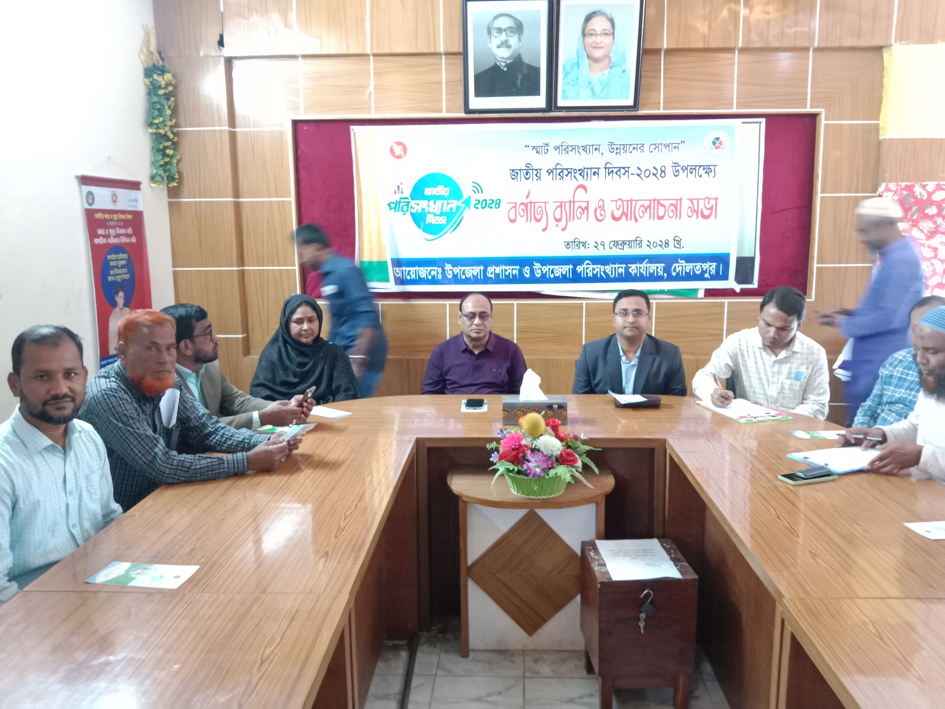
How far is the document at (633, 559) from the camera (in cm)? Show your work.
Opposite edges: (595, 541), (681, 577)
True size across the line of sight ≈ 30.3 cm
Size in pixels = sqrt((681 - 595)^2 + (577 - 541)^2) = 93 px
Focal length ≈ 740 px
Depth = focal length * true size / size in pixels = 740 * 30.3 / 93 = 241.1 cm
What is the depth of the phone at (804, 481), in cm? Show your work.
Opposite edges: (777, 477), (837, 478)
True size across the line of sight ≈ 17.9 cm
Size in pixels = sqrt((837 - 777)^2 + (478 - 477)^2) = 60 px
Depth = focal length * true size / size in pixels = 740 * 17.9 / 60 = 220.8 cm
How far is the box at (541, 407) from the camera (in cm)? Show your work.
Opposite edges: (502, 410), (567, 410)
True size across the line of sight ≈ 24.7 cm
Size in pixels = 567 - 502 = 65 px
Depth = focal length * true size / size in pixels = 740 * 24.7 / 65 = 281.2 cm
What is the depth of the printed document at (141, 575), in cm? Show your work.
Opposite edges: (86, 581), (198, 566)
True size across the line of sight ≈ 25.1 cm
Size in pixels = sqrt((198 - 86)^2 + (581 - 566)^2) = 113 px
Depth = focal length * true size / size in pixels = 740 * 25.1 / 113 = 164.4 cm
